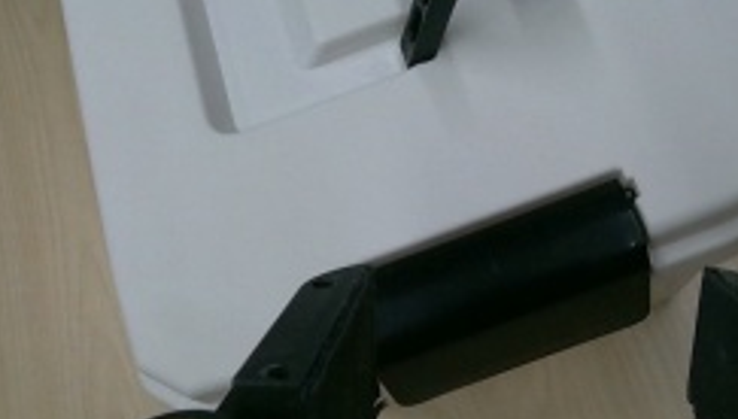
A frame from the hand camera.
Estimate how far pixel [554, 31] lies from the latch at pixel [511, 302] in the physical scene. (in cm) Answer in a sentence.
Taking depth into account, the latch at pixel [511, 302] and pixel [554, 31] are 7 centimeters apart.

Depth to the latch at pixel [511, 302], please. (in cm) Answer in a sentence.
The distance between the lens and the latch at pixel [511, 302] is 14 centimeters.

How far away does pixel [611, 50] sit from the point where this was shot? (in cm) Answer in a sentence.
Pixel [611, 50] is at a depth of 16 centimeters.

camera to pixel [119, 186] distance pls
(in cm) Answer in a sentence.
Pixel [119, 186] is at a depth of 17 centimeters.

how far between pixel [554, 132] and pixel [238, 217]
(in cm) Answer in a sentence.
A straight line from pixel [554, 132] to pixel [238, 217] would be 8 centimeters long.

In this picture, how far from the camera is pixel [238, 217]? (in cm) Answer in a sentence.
The distance between the camera and pixel [238, 217] comes out to 16 centimeters.

